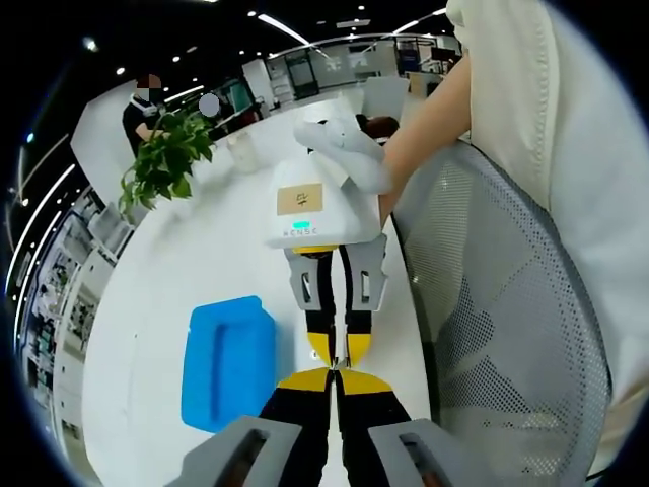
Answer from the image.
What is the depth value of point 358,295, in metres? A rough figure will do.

0.17m

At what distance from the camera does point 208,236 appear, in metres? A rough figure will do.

0.45m

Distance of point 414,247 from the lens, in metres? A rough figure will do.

0.31m

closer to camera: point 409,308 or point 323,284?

Point 323,284

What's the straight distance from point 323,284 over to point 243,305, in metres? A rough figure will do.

0.13m

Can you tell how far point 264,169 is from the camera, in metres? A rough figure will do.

0.59m

